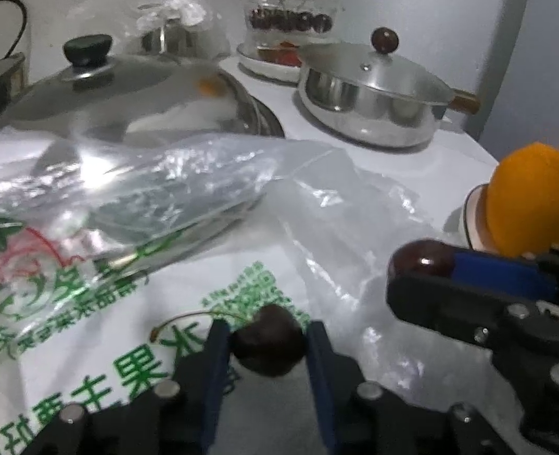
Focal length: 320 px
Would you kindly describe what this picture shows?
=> The picture shows black gripper jaws around a dark, stemmed cherry over a plastic bag with green printing, with lidded metal pots on a white surface behind and a round orange fruit at the right.
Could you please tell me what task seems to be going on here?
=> A black gripper seems to be picking up a small dark fruit by closing its jaws around it.
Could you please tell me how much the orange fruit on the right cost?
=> Sorry, the photo can't show its price.
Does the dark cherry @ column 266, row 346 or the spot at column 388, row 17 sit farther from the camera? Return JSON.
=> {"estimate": "spot at column 388, row 17"}
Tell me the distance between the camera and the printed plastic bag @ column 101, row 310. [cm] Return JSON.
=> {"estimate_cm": 14.6}
